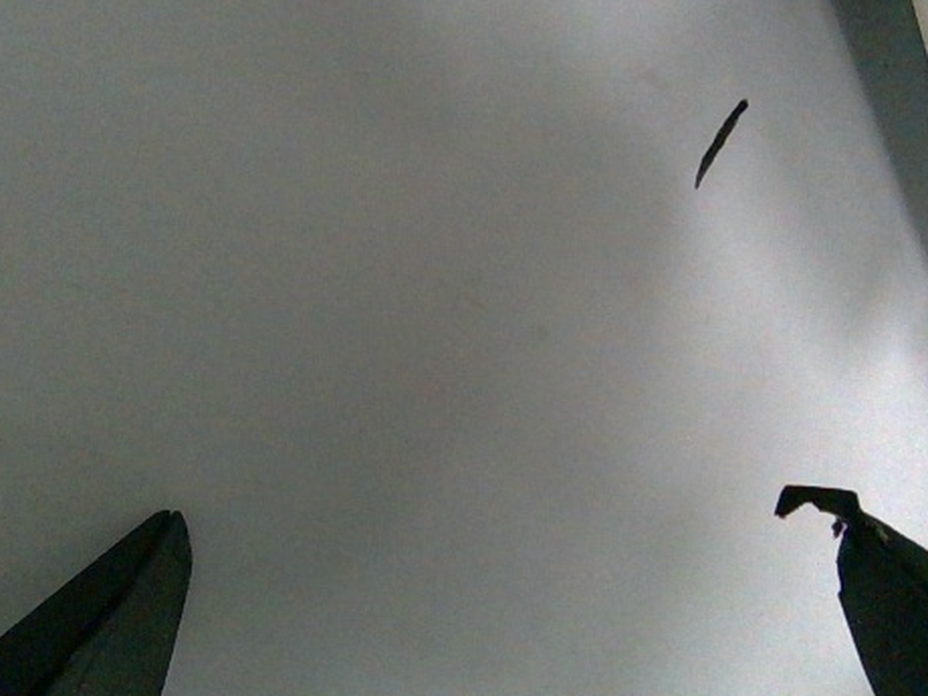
how far away is the dark fleck located at (721,142) from the camera in this shot
Round it. about 17 cm
Sideways and up-down adjustment to point the claw at the dark fleck located at (721,142)? Round it. 5 cm to the right, 2 cm up
